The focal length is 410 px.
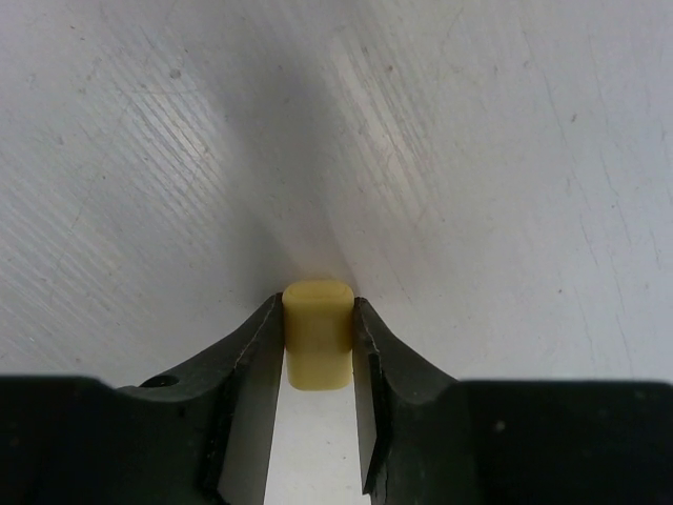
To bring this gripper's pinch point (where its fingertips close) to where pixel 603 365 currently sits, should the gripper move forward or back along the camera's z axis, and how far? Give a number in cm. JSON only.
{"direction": "forward", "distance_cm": 3.6}

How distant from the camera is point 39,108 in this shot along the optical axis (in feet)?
0.362

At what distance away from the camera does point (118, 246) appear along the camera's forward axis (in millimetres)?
132

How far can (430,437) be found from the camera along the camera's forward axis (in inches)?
1.51

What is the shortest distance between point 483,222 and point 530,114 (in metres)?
0.037

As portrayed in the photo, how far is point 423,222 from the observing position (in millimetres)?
140

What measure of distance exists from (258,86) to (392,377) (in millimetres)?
85

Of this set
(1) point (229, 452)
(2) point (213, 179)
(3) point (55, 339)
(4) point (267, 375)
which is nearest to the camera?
(1) point (229, 452)

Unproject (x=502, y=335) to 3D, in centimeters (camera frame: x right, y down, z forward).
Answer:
(6.8, 3.1, 16.9)

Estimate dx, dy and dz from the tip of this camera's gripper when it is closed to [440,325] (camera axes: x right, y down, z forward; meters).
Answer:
(0.047, 0.010, 0.014)

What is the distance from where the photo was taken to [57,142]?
4.52 inches

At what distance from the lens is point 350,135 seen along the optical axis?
4.85 inches

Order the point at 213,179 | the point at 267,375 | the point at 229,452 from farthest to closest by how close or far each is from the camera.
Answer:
the point at 213,179 → the point at 267,375 → the point at 229,452

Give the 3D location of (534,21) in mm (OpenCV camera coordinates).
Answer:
(55, -66, 113)

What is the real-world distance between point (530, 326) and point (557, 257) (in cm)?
3.3

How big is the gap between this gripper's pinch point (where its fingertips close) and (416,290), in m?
0.037

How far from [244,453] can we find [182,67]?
0.097 m

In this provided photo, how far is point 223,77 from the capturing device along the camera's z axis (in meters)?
0.112

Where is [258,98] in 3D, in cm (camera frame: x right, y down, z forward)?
(-2.2, -4.5, 11.5)

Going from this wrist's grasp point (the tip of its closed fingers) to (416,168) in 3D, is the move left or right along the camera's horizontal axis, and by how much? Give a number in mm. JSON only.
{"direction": "right", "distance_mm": 32}

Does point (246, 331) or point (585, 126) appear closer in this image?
point (246, 331)

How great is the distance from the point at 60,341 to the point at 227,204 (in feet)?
0.271

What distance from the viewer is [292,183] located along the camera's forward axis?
128 millimetres

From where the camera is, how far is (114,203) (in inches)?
4.93

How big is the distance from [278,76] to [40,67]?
6.1cm

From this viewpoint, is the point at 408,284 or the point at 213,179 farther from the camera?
the point at 408,284

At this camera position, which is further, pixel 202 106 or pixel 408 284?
pixel 408 284
